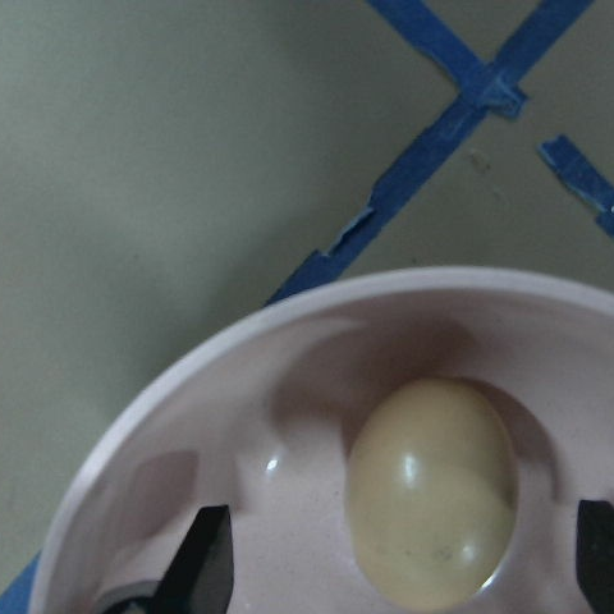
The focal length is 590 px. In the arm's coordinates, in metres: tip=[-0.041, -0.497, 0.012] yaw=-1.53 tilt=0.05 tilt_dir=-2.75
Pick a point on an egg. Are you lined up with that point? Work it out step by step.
Egg: pixel (431, 466)
Spot straight below the gripper: (399, 521)
Offset right in the image ≈ 0.006 m
Offset up in the image ≈ 0.025 m
Image right, in the arm's axes = (cos(yaw), sin(yaw)) = (cos(-1.53), sin(-1.53)) = (0.041, -0.999)
Image up, in the arm's axes = (-sin(yaw), cos(yaw)) = (0.999, 0.041)
Move = offset right * image right + offset up * image up = 0.006 * (0.041, -0.999) + 0.025 * (0.999, 0.041) = (0.025, -0.005) m
New position = tip + move = (-0.041, -0.497) + (0.025, -0.005) = (-0.016, -0.502) m
Length of the move = sqrt(0.025^2 + (-0.005)^2) = 0.025 m
Lined up (within 0.02 m)? 0.025 >= 0.02, so no
